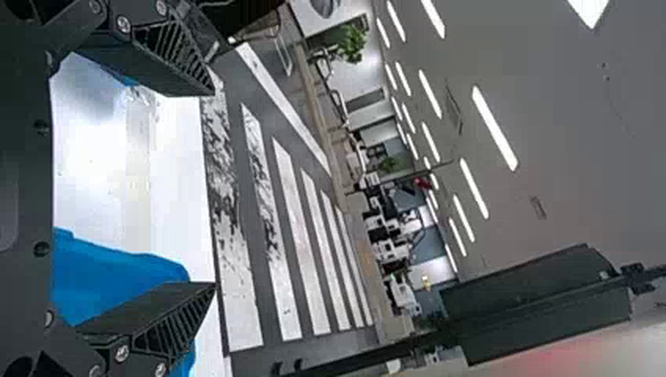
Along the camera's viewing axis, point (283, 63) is 6.5m out.
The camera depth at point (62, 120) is 0.4m.
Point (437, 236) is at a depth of 11.3m.
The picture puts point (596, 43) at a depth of 2.4m.
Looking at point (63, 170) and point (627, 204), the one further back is point (627, 204).
